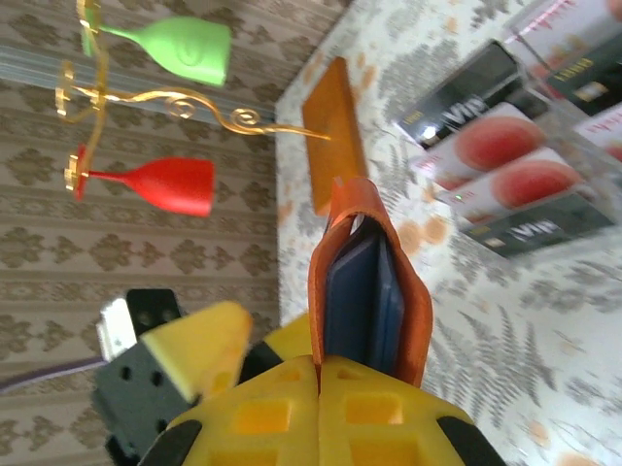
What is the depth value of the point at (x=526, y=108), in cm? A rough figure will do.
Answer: approx. 22cm
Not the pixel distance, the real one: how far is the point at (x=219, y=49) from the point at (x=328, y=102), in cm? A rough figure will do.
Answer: approx. 17cm
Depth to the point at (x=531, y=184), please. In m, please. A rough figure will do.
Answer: approx. 0.25m
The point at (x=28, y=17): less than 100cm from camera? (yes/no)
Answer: yes
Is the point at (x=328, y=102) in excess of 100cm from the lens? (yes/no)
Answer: no
